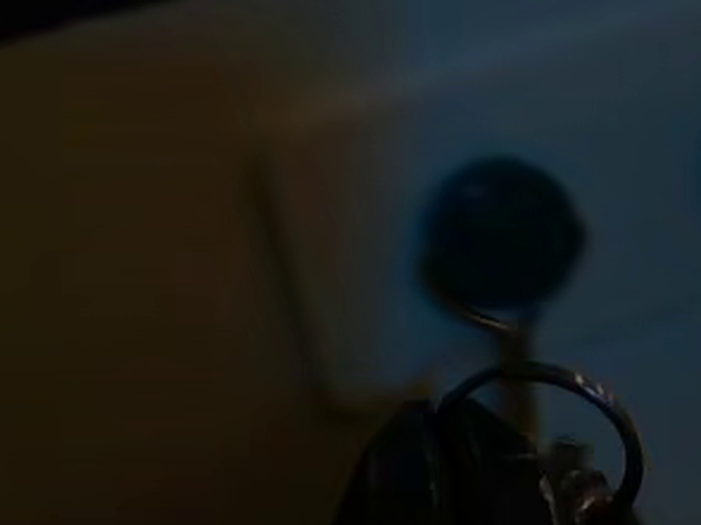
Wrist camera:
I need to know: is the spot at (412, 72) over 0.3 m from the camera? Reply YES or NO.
NO

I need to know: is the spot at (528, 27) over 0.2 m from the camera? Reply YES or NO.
NO

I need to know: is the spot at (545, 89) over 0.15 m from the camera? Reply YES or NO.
NO

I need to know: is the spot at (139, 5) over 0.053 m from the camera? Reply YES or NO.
YES

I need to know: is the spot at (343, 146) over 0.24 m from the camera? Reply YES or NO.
NO

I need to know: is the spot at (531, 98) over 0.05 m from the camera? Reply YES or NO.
YES

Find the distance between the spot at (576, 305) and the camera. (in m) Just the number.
0.122

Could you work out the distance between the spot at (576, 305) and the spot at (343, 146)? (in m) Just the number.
0.036

